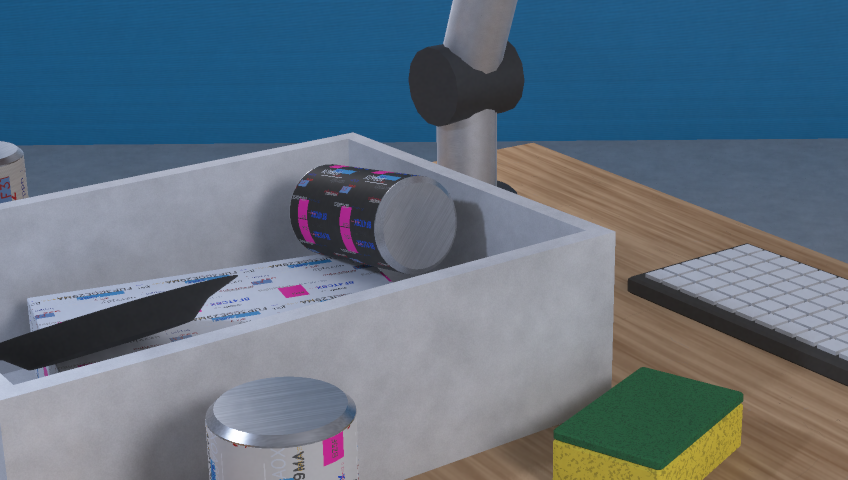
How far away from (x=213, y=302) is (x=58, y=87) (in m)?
3.407

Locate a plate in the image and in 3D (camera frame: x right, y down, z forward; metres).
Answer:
(109, 326), at (-0.172, 0.047, 0.833)

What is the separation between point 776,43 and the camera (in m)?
4.165

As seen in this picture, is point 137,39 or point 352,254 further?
point 137,39

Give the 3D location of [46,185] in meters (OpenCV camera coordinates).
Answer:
(-0.983, -0.142, 3.958)

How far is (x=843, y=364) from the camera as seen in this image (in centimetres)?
101.0

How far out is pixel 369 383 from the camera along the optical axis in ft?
2.838

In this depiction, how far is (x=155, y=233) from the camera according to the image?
108.7cm

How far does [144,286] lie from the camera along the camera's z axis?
1.042 metres

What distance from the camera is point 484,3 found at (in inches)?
47.81

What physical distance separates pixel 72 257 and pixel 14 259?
0.042 m

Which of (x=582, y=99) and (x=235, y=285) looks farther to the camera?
(x=582, y=99)

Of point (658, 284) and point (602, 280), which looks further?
point (658, 284)

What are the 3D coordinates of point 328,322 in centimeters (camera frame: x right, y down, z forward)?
(-5.3, 4.5, 83.6)

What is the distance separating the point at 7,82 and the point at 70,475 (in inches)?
144.95

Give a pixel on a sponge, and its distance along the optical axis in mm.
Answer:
(650,431), 873 mm

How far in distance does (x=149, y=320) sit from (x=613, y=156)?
10.996ft

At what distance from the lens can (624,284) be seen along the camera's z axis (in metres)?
1.194

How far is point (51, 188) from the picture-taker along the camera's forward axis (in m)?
3.932
